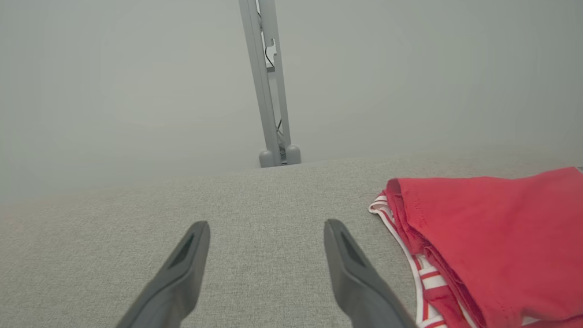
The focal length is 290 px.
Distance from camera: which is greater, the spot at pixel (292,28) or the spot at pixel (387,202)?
the spot at pixel (292,28)
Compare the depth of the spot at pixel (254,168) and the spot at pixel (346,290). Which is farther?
the spot at pixel (254,168)
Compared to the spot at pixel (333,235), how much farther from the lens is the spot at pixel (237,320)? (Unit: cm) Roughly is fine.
11 cm
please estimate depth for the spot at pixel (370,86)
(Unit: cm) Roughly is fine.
74 cm
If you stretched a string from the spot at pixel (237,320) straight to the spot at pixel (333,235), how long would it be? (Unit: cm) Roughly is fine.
16 cm
